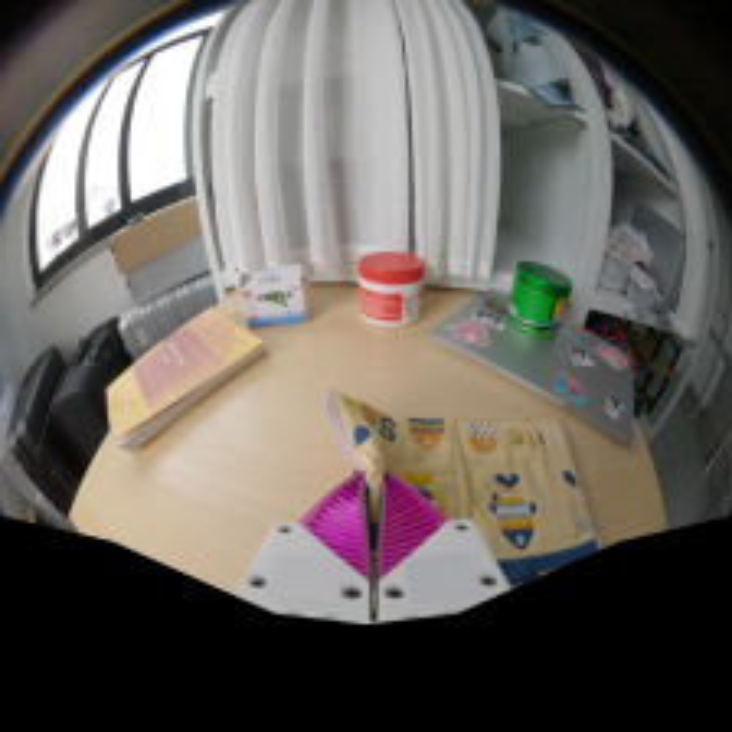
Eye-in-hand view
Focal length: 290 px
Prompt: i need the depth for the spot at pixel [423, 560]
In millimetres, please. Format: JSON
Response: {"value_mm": 76}

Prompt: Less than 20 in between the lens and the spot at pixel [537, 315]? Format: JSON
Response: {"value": true}

